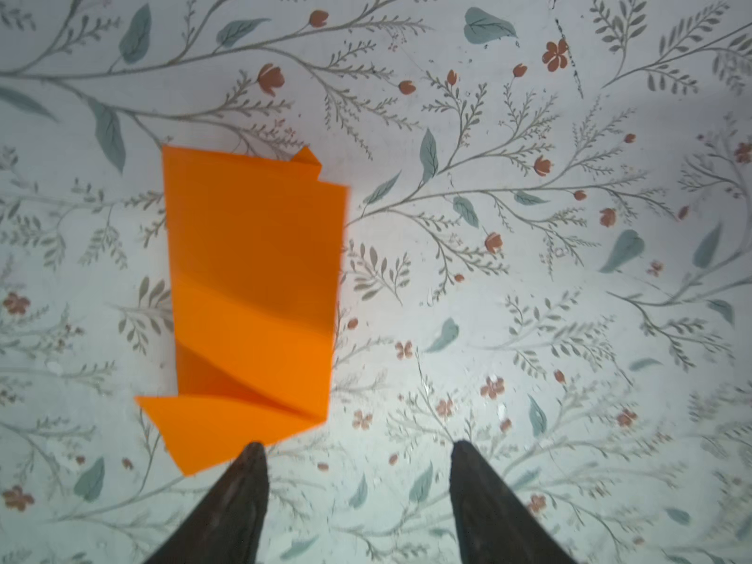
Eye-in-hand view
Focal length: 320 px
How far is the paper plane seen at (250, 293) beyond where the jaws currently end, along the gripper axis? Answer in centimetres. 11.2 centimetres
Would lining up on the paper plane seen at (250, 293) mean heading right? No
